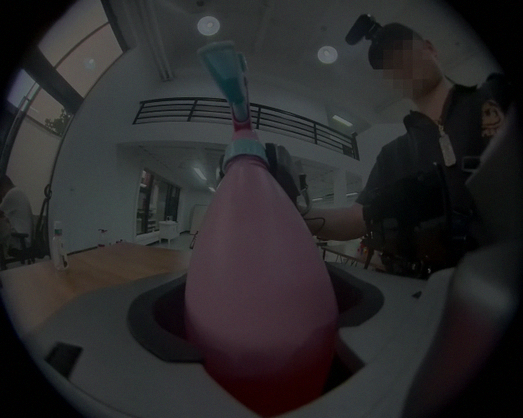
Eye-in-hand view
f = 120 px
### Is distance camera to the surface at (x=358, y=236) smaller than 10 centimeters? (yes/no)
no

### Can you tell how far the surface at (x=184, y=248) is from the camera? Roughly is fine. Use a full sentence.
The surface at (x=184, y=248) appears at a camera distance of 315 centimeters.

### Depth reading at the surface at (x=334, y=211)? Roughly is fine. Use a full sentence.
From where the picture was taken, the surface at (x=334, y=211) is about 30 centimeters away.

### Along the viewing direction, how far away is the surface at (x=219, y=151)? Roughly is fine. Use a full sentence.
From where the picture was taken, the surface at (x=219, y=151) is about 244 centimeters away.

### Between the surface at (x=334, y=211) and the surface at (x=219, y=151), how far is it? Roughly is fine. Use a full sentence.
Between the surface at (x=219, y=151) and the surface at (x=334, y=211), the distance is 271 centimeters.

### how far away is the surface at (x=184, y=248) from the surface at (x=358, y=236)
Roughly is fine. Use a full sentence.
The actual distance between the surface at (x=358, y=236) and the surface at (x=184, y=248) is close to 400 centimeters.

